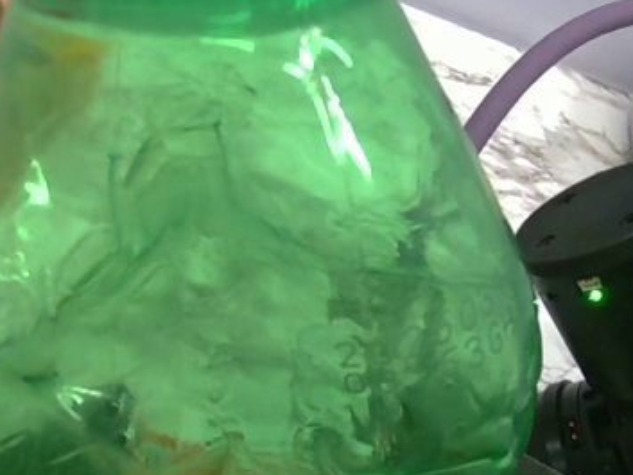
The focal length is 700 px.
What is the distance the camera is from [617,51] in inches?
29.86

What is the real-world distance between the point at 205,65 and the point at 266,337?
1.02 inches

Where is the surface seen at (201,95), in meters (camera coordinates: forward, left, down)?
(0.067, 0.011, -0.013)

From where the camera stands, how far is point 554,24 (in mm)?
735

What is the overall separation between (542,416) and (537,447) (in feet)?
0.041

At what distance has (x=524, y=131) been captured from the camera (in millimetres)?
662

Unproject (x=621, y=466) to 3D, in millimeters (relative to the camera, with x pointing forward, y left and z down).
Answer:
(244, -107, 81)

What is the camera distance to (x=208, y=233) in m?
0.064

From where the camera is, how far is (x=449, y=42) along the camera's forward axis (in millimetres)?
692

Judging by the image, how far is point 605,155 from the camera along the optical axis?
699mm

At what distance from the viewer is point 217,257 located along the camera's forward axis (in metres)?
0.064

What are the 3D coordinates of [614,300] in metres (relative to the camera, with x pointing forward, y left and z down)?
(0.213, -0.089, 0.019)

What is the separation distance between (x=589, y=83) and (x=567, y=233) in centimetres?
59.9

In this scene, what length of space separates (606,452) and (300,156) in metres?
0.224

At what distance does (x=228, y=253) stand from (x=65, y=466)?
0.080ft

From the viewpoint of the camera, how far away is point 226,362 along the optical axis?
62mm

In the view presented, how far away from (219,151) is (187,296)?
1.4cm

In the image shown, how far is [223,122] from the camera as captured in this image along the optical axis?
6.6cm
